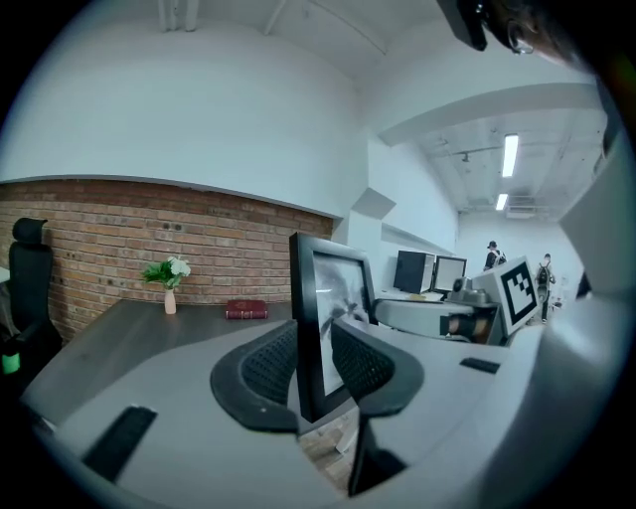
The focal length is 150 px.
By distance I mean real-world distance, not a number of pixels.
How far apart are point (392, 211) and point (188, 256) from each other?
71.58 inches

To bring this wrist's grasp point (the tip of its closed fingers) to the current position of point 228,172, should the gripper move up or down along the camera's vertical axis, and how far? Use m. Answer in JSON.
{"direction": "up", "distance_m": 0.477}

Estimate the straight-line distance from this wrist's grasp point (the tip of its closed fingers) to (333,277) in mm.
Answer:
36

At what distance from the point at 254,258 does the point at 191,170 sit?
635mm

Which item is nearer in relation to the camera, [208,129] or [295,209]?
[208,129]

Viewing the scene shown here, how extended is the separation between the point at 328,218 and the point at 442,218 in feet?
10.228

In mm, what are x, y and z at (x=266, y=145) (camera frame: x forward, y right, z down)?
(776, -300, -640)

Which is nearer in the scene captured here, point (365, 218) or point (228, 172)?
point (228, 172)

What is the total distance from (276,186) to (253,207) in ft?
0.685

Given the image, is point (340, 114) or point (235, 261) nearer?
point (235, 261)

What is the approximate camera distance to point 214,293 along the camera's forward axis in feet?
2.651

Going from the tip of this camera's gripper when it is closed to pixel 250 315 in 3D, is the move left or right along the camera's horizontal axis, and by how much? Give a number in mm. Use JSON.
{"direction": "left", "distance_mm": 362}

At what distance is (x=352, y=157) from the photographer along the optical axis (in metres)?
1.065

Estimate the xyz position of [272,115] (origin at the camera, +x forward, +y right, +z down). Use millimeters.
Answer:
(762, -284, -886)

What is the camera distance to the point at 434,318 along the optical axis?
109 mm

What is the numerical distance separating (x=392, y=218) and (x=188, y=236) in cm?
177.0

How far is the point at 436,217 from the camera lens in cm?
244.8

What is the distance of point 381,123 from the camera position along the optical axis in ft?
3.152

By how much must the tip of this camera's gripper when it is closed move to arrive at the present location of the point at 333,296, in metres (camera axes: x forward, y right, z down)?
(0.013, 0.006, -0.015)

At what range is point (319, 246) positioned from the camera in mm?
127

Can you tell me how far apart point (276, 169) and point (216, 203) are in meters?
0.420

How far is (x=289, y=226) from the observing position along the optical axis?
1057 mm

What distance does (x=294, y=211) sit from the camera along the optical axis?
1068mm

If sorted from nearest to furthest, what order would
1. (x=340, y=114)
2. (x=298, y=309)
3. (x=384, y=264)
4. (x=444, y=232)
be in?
(x=298, y=309) < (x=340, y=114) < (x=384, y=264) < (x=444, y=232)

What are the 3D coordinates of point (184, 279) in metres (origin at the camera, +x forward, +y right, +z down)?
(0.709, -0.778, 0.170)

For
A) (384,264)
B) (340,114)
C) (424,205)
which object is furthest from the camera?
(424,205)

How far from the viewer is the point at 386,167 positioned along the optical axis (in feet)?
3.484
